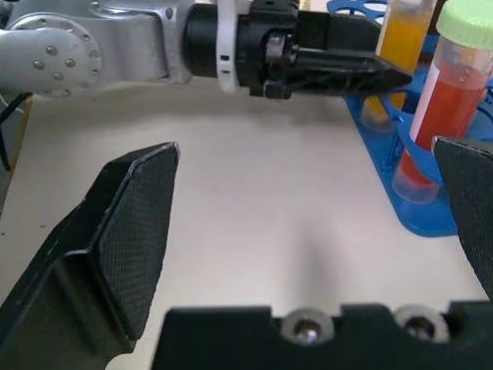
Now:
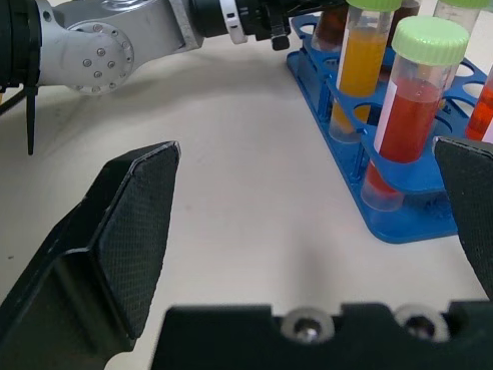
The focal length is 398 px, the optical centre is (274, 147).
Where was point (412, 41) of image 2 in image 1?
[459, 22]
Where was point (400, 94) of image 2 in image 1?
[442, 79]
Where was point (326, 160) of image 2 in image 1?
[357, 149]
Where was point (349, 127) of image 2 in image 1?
[383, 115]
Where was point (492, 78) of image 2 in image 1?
out of view
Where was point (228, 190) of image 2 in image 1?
[256, 173]
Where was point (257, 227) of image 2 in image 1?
[283, 212]
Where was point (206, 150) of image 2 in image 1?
[236, 133]
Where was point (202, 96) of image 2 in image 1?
hidden
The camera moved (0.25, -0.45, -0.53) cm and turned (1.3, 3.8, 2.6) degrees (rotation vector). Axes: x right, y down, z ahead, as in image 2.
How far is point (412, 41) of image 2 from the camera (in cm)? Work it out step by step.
Match in image 1: (459, 22)
Lens distortion: small
Corrected for the turn = (459, 22) rotated by (-1.3, -3.8, -2.6) degrees = (421, 28)
Shift in y = 28 - 41 = -13 px
Pixels from centre = 28 - 147 = -119 px
Depth = (focal length · move down - pixels from centre · move ahead) / shift = (398 · (-0.45) - (-119) · (-0.53)) / (-13) = (-179.1 - 63.07) / (-13) = -242.17 / (-13) = 18.6 cm
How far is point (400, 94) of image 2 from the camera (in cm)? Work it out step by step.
Match in image 1: (442, 79)
Lens distortion: small
Corrected for the turn = (442, 79) rotated by (-1.3, -3.8, -2.6) degrees = (408, 83)
Shift in y = 83 - 94 = -11 px
Pixels from centre = 83 - 147 = -64 px
Depth = (focal length · move down - pixels from centre · move ahead) / shift = (398 · (-0.45) - (-64) · (-0.53)) / (-11) = (-179.1 - 33.92) / (-11) = -213.02 / (-11) = 19.4 cm
